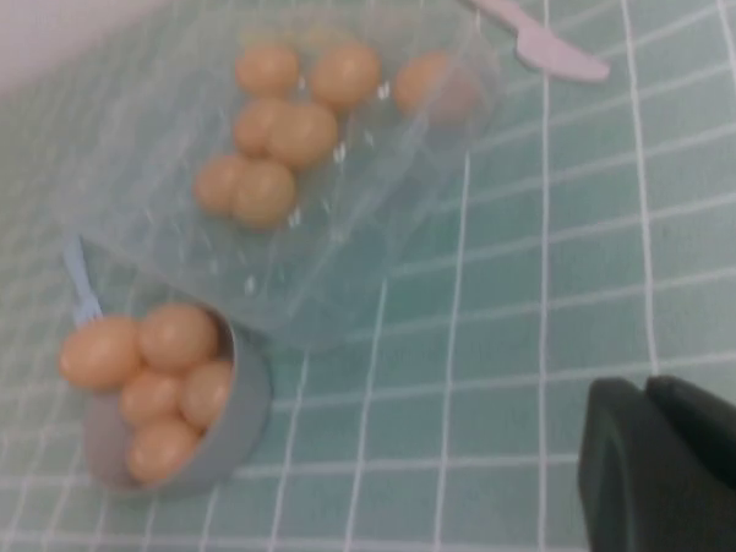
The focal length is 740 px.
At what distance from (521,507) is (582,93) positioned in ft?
0.747

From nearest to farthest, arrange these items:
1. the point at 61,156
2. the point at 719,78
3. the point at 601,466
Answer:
the point at 601,466, the point at 719,78, the point at 61,156

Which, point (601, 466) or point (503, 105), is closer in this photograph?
point (601, 466)

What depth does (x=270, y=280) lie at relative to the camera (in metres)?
0.483

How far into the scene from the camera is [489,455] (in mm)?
330

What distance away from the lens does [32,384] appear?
59.9 centimetres

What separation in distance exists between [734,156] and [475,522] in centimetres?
19.8

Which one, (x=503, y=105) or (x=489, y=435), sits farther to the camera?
(x=503, y=105)

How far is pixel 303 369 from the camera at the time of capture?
425mm

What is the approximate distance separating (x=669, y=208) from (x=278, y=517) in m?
0.243

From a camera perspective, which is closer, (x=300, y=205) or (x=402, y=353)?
(x=402, y=353)

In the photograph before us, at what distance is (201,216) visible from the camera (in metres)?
0.568

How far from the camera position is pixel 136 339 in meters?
0.424

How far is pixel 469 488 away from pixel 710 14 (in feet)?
0.889

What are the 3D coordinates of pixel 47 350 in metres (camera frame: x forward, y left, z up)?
(0.614, 0.267, -0.062)

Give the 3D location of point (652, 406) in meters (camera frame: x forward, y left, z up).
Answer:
(0.101, -0.038, -0.018)

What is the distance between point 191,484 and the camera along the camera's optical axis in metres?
0.394

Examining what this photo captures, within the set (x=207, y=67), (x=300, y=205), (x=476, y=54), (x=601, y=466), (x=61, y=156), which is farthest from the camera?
(x=61, y=156)

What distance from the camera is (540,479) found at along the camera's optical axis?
1.020 feet

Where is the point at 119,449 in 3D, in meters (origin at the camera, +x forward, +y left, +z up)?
(0.435, 0.147, -0.103)

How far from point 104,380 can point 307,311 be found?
0.442ft

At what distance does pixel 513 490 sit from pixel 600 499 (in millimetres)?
226

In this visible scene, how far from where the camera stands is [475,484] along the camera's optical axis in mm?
327
